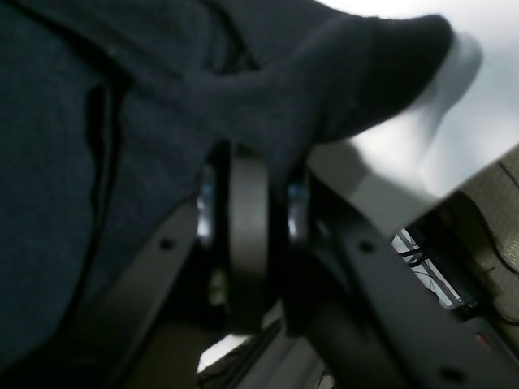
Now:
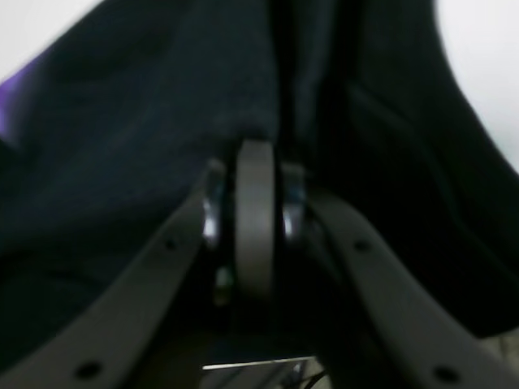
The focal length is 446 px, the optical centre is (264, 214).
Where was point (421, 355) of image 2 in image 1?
on the gripper
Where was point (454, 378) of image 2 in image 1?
on the gripper
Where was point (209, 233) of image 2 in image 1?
on the gripper
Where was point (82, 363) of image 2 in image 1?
on the gripper
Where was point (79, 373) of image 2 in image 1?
on the gripper
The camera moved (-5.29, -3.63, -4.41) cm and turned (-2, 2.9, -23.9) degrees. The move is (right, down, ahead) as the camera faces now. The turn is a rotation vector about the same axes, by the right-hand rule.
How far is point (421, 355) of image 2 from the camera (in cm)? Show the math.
In image 1: it moves with the camera, so can't triangulate
Estimated depth ≈ 6.0 cm
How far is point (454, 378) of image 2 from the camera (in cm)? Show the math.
In image 1: it moves with the camera, so can't triangulate
Estimated depth ≈ 5.8 cm
